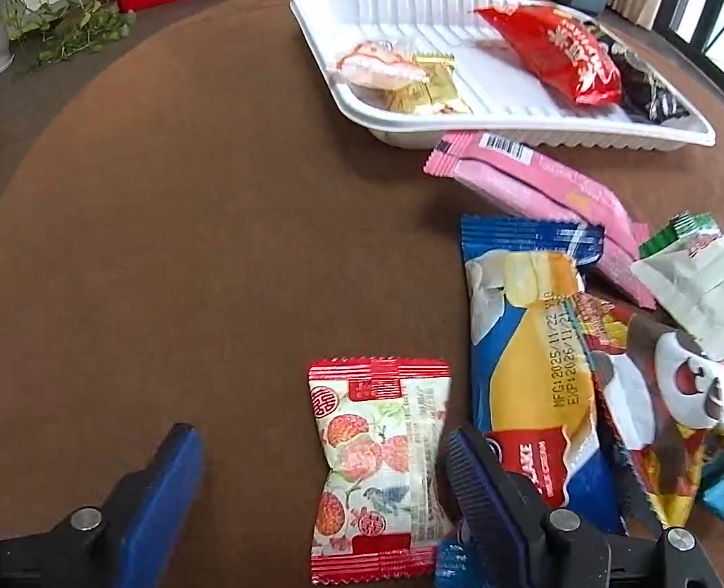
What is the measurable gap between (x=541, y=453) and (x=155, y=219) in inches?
7.82

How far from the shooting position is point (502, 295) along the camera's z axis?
0.535 ft

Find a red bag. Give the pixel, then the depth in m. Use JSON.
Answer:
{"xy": [556, 53], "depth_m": 0.263}

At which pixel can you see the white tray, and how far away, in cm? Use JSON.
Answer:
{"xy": [504, 92], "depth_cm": 27.7}

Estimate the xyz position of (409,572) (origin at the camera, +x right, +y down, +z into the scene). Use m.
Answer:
(0.017, 0.090, 0.121)

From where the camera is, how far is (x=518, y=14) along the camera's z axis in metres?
0.272

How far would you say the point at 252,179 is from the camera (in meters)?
0.217

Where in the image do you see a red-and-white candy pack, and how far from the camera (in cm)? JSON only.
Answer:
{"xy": [380, 468], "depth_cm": 13.7}

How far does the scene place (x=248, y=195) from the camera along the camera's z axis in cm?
21.0

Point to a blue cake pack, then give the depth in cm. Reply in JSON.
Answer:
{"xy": [535, 376], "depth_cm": 13.4}

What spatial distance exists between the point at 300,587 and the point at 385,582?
2.9cm

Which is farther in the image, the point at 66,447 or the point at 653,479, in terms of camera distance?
the point at 66,447

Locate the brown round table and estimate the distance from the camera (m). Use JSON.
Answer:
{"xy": [198, 221], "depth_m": 0.200}

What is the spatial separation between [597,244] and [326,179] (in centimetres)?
13.6

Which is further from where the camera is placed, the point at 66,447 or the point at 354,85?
the point at 354,85

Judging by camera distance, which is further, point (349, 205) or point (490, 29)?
point (490, 29)

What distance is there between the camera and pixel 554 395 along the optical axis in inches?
5.02

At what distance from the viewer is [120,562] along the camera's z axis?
5.8 cm

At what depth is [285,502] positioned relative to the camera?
0.135m

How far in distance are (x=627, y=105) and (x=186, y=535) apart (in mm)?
403

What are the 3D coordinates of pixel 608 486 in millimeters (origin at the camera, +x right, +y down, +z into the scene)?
(79, 58, 111)

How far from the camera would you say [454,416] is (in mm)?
154
